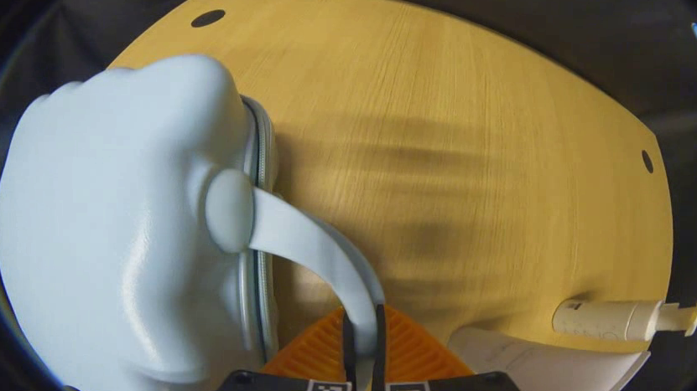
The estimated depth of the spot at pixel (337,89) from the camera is 274 millimetres.
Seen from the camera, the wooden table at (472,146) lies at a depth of 266 millimetres.
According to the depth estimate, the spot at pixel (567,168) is 266 millimetres from the camera.
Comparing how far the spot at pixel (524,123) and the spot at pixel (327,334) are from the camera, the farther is the spot at pixel (524,123).
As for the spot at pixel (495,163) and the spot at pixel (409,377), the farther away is the spot at pixel (495,163).
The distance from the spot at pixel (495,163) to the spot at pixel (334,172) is 175 millimetres.
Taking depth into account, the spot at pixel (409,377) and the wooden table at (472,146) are 261 millimetres apart.
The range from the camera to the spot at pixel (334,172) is 243 millimetres.
